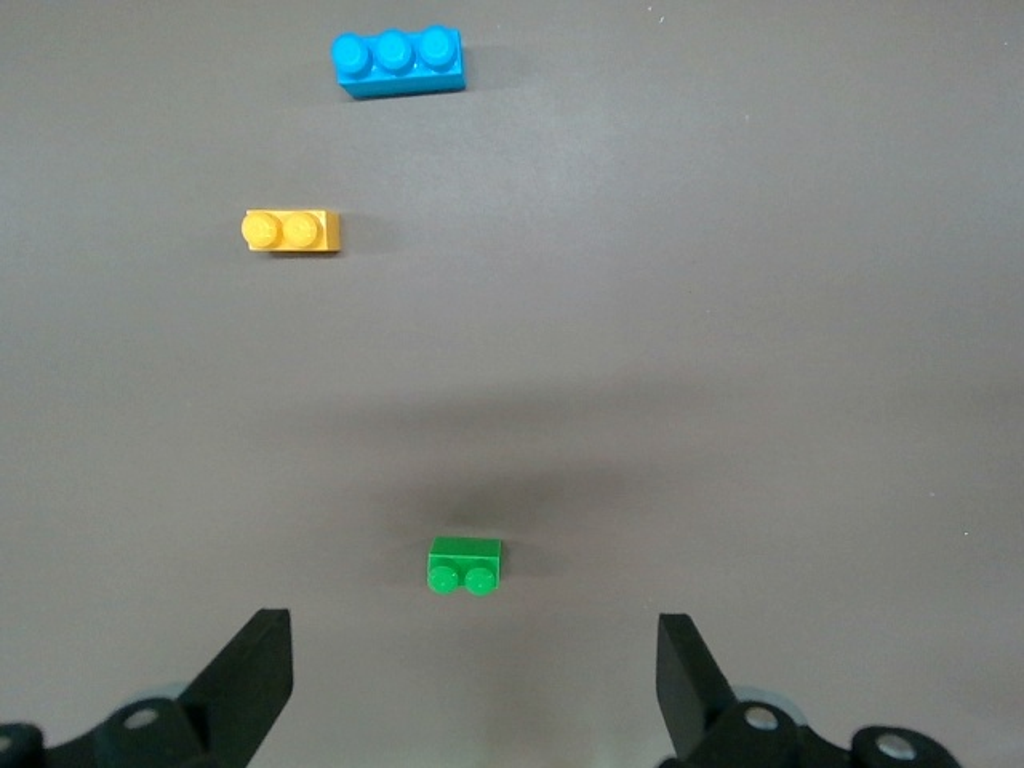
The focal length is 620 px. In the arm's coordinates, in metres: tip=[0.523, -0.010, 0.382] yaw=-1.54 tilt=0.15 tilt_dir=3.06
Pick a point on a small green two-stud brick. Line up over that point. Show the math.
Small green two-stud brick: at (468, 564)
Spot straight below the gripper: (511, 359)
Offset right in the image ≈ -0.041 m
Offset up in the image ≈ -0.171 m
Image right, in the arm's axes = (cos(yaw), sin(yaw)) = (cos(-1.54), sin(-1.54)) = (0.031, -1.000)
Image up, in the arm's axes = (-sin(yaw), cos(yaw)) = (1.000, 0.031)
Move = offset right * image right + offset up * image up = -0.041 * (0.031, -1.000) + (-0.171) * (1.000, 0.031) = (-0.172, 0.036) m
Goal = tip + move = (0.523, -0.010) + (-0.172, 0.036) = (0.351, 0.026) m
Length of the move = sqrt((-0.172)^2 + 0.036^2) = 0.176 m
Lined up before moving (within 0.02 m)? 0.176 >= 0.02, so no
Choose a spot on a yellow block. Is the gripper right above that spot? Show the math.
Yellow block: at (268, 231)
Spot straight below the gripper: (511, 359)
Offset right in the image ≈ -0.183 m
Offset up in the image ≈ 0.112 m
Image right, in the arm's axes = (cos(yaw), sin(yaw)) = (cos(-1.54), sin(-1.54)) = (0.031, -1.000)
Image up, in the arm's axes = (-sin(yaw), cos(yaw)) = (1.000, 0.031)
Move = offset right * image right + offset up * image up = -0.183 * (0.031, -1.000) + 0.112 * (1.000, 0.031) = (0.106, 0.186) m
Goal = tip + move = (0.523, -0.010) + (0.106, 0.186) = (0.629, 0.176) m
Length of the move = sqrt(0.106^2 + 0.186^2) = 0.214 m
Lined up (within 0.02 m)? 0.214 >= 0.02, so no
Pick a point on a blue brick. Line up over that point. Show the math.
Blue brick: at (396, 63)
Spot straight below the gripper: (511, 359)
Offset right in the image ≈ -0.077 m
Offset up in the image ≈ 0.227 m
Image right, in the arm's axes = (cos(yaw), sin(yaw)) = (cos(-1.54), sin(-1.54)) = (0.031, -1.000)
Image up, in the arm's axes = (-sin(yaw), cos(yaw)) = (1.000, 0.031)
Move = offset right * image right + offset up * image up = -0.077 * (0.031, -1.000) + 0.227 * (1.000, 0.031) = (0.225, 0.084) m
Goal = tip + move = (0.523, -0.010) + (0.225, 0.084) = (0.748, 0.074) m
Length of the move = sqrt(0.225^2 + 0.084^2) = 0.240 m
Lined up before moving (within 0.02 m)? 0.240 >= 0.02, so no
